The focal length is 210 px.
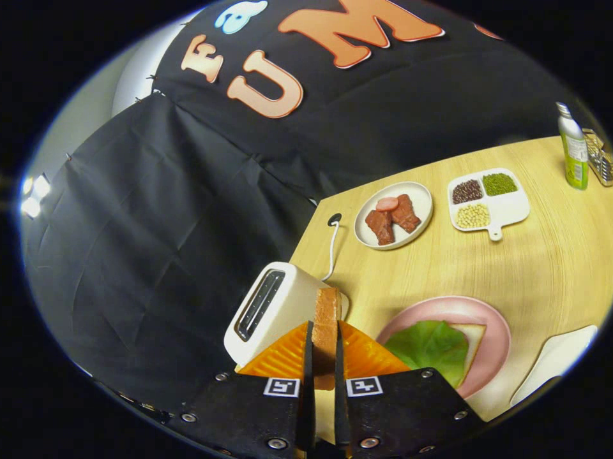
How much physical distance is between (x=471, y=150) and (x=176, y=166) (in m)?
1.23

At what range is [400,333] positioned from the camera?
0.25m

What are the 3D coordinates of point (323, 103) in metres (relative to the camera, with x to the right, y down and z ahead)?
(0.045, -0.492, 0.589)

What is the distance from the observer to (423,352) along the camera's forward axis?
194 millimetres

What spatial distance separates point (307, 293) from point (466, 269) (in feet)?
0.86

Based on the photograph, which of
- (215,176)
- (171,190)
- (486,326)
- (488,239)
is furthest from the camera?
(215,176)

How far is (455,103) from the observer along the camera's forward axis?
349 mm

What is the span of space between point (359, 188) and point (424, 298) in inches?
20.47

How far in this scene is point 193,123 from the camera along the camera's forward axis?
2.987ft

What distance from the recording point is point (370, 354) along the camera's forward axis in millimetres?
88

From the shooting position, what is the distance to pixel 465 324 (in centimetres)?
18.9

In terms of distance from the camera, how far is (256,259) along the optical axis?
1.03 m

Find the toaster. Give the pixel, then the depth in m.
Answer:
(268, 310), 0.280 m

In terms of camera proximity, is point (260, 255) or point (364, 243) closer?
point (364, 243)

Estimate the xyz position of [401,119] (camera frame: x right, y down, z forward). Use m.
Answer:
(0.276, -0.390, 0.507)

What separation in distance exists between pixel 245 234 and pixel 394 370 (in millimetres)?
1031

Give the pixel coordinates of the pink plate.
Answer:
(494, 331)

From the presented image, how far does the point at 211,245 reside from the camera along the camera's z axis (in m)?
0.92

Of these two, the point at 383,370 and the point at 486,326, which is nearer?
the point at 383,370
